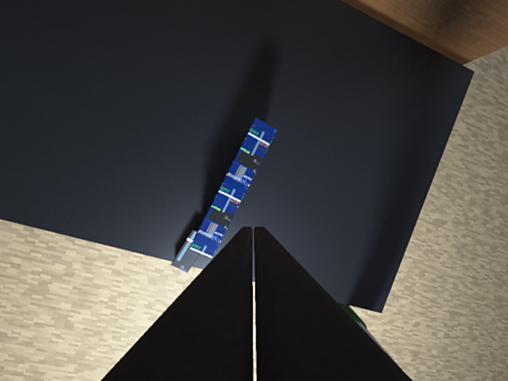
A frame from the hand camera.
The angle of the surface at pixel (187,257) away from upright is 90°.
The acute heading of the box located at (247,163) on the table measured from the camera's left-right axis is 63°.
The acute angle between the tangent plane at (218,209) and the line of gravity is 90°.
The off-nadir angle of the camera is 10°.
